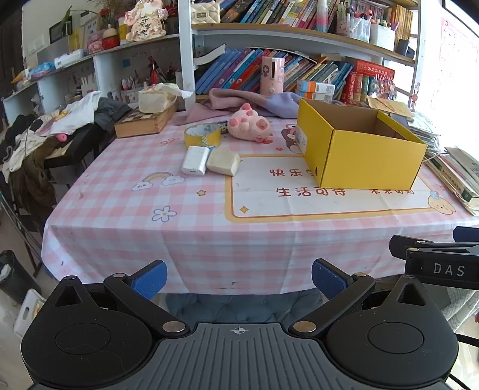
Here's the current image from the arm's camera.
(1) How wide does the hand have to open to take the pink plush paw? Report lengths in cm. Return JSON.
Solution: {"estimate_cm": 10.1}
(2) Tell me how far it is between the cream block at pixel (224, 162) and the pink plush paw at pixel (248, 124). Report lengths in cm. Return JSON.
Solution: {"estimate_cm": 16.1}
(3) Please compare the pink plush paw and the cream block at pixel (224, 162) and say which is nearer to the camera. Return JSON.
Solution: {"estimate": "cream block"}
